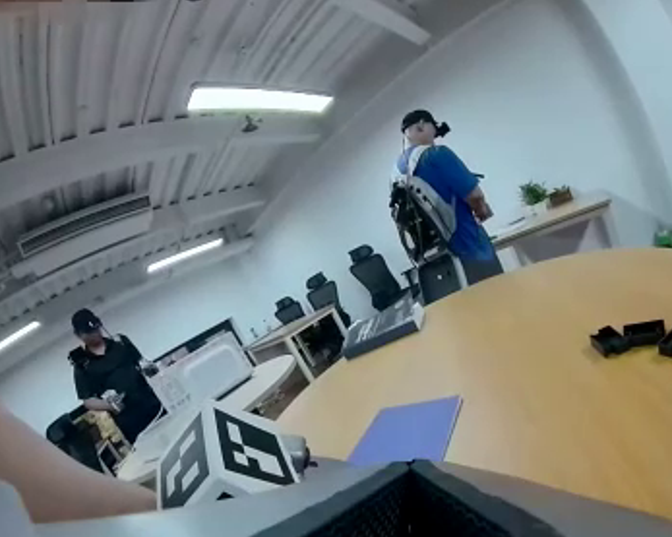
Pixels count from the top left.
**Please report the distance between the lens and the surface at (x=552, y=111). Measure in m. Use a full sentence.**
The estimated depth of the surface at (x=552, y=111) from the camera is 1.95 m.

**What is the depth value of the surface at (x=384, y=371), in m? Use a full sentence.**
From where the picture was taken, the surface at (x=384, y=371) is about 0.63 m away.

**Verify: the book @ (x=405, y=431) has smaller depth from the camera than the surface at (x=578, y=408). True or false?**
False

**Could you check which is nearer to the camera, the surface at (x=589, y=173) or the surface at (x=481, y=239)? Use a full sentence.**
Checking the surface at (x=589, y=173) against the surface at (x=481, y=239), the one with less depth is the surface at (x=481, y=239).

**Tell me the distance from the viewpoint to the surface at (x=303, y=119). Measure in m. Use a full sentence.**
The camera sees the surface at (x=303, y=119) at a depth of 3.56 m.

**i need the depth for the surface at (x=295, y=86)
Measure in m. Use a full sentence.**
The surface at (x=295, y=86) appears at a camera distance of 2.98 m.

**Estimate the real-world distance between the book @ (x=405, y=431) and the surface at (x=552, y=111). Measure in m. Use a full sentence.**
The estimated distance from the surface at (x=552, y=111) to the book @ (x=405, y=431) is 2.83 m.

